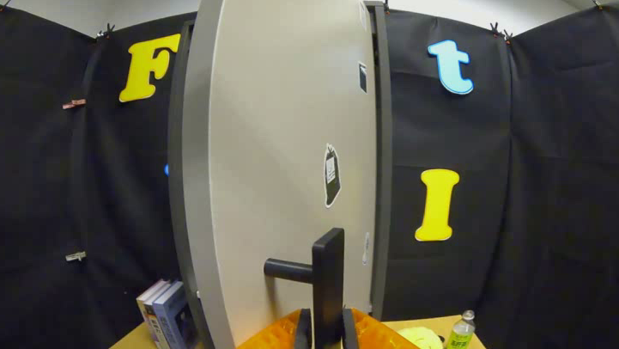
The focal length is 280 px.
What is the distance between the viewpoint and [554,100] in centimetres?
81.2

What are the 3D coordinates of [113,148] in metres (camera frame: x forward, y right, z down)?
(0.895, -0.756, -0.131)

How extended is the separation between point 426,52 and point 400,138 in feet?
1.563

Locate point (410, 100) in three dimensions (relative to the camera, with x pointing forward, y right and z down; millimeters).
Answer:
(1067, 408, -356)

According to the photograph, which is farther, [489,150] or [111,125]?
[489,150]

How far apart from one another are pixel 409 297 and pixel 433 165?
68.7 centimetres

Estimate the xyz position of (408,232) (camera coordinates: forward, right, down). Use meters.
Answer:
(1.089, 0.407, 0.271)

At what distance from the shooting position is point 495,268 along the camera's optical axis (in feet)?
3.634

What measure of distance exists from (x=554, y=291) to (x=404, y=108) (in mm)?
1086

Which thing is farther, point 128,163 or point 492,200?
point 492,200

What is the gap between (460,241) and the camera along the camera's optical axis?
3.589ft

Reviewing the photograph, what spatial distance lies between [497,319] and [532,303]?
10.77 inches

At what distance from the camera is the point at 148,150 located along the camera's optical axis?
0.916 meters

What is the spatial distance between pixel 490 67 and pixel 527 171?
1.956ft

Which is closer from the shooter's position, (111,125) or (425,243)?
(111,125)

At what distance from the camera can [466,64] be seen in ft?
3.486

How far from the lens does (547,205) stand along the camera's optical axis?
2.824 ft

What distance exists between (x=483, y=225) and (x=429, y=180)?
14.96 inches

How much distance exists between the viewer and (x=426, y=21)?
104.9 centimetres

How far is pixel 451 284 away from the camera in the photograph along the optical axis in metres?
1.101

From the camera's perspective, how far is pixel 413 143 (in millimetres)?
1075
